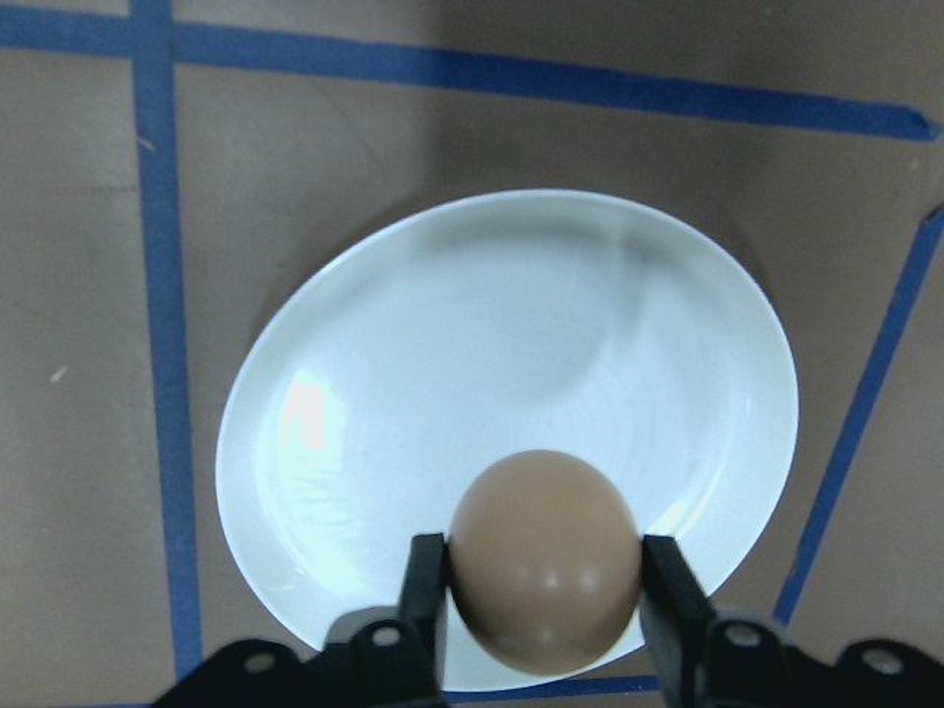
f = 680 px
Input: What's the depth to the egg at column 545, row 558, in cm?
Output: 12.9 cm.
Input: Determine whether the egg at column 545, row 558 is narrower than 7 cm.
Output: Yes.
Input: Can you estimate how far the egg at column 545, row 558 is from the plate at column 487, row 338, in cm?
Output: 9.4 cm.
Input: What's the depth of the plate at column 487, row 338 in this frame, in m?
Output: 0.212 m.
